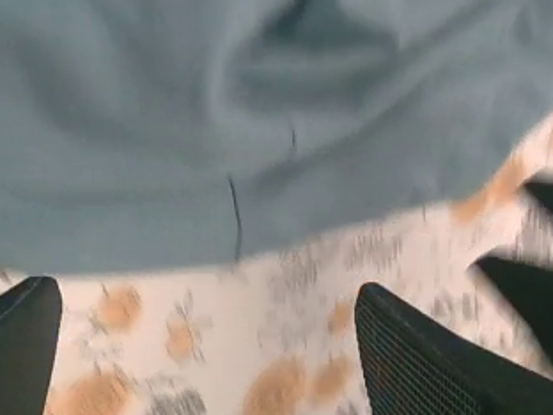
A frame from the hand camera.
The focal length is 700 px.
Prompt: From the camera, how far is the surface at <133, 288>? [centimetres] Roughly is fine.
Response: 26 cm

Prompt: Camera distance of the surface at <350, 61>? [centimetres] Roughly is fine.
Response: 25 cm

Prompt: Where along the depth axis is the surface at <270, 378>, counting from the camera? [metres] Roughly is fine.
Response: 0.34 m

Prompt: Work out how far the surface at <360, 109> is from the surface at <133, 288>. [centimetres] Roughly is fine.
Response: 11 cm

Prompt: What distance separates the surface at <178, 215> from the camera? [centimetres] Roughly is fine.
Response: 26 cm

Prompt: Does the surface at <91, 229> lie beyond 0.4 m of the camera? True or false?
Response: False

